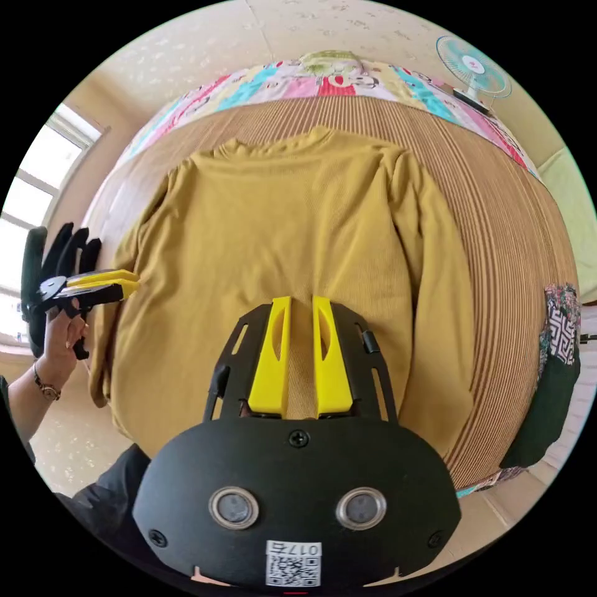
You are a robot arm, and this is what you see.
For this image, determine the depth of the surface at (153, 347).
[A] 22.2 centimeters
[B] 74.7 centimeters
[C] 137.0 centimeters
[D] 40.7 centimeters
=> A
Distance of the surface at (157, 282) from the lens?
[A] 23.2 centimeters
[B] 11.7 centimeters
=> A
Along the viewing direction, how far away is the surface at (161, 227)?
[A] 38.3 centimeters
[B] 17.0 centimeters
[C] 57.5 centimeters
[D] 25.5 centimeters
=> D
